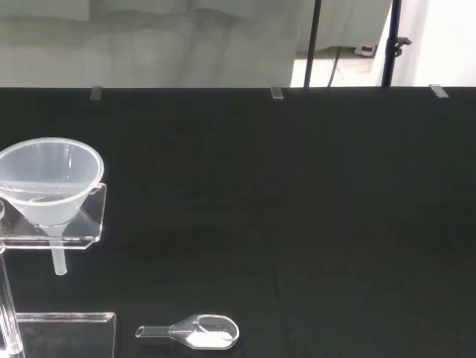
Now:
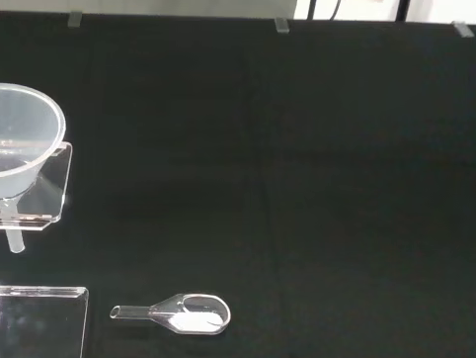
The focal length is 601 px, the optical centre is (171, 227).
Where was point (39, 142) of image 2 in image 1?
[82, 184]
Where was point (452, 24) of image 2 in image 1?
[429, 87]
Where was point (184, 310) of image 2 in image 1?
[199, 328]
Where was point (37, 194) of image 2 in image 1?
[79, 223]
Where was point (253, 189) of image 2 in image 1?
[256, 229]
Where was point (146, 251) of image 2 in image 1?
[164, 283]
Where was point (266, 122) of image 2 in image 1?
[265, 174]
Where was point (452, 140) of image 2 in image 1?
[431, 186]
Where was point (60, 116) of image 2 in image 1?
[99, 161]
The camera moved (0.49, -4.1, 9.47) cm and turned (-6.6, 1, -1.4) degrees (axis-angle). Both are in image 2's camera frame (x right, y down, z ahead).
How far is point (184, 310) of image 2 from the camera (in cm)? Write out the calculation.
Match in image 1: (199, 328)
Lens distortion: small
Corrected for the turn = (199, 328) rotated by (6.6, -1, 1.4) degrees = (187, 258)
Shift in y = 258 - 310 = -52 px
Pixels from centre = 258 - 227 = 31 px
Depth = (focal length * move down - pixels from centre * move ahead) / shift = (601 * (-4.1) - 31 * 9.47) / (-52) = (-2464.1 - 293.57) / (-52) = -2757.67 / (-52) = 53.0 cm
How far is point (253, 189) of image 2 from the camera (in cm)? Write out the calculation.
Match in image 1: (256, 229)
Lens distortion: small
Corrected for the turn = (256, 229) rotated by (6.6, -1, 1.4) degrees = (247, 162)
Shift in y = 162 - 189 = -27 px
Pixels from centre = 162 - 227 = -65 px
Depth = (focal length * move down - pixels from centre * move ahead) / shift = (601 * (-4.1) - (-65) * 9.47) / (-27) = (-2464.1 - (-615.55)) / (-27) = -1848.55 / (-27) = 68.5 cm
